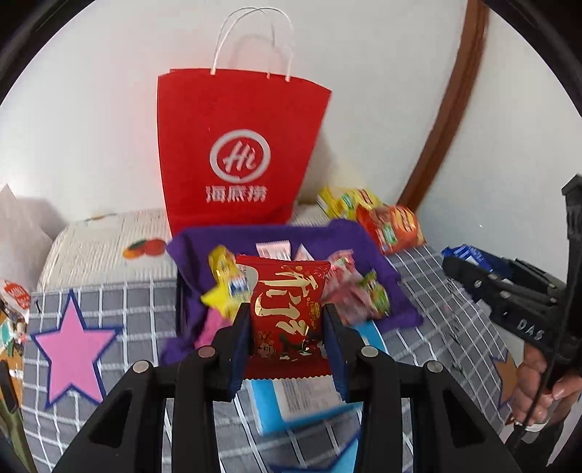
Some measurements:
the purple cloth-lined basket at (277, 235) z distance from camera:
37.9 cm.
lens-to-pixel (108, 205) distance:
34.8 cm.
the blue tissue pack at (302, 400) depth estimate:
16.3 cm.
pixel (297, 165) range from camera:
34.0 cm.
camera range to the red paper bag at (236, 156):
29.1 cm.
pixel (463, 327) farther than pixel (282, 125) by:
4.9 cm.
